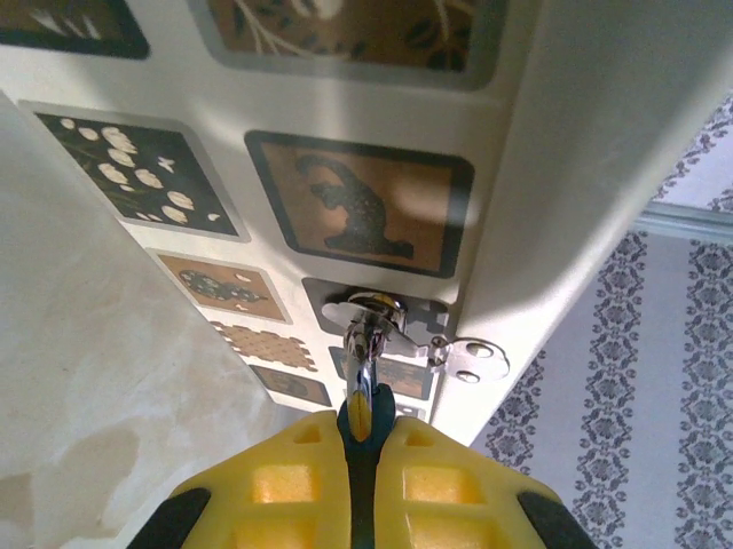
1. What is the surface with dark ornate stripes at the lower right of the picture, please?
Patterned wallpaper
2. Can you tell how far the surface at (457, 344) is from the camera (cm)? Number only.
8.8
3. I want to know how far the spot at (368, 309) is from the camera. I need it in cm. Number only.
8.7
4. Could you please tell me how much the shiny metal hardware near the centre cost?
I'm sorry, but I can't tell its price from the photo.
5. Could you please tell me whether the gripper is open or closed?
Closed, or nearly closed
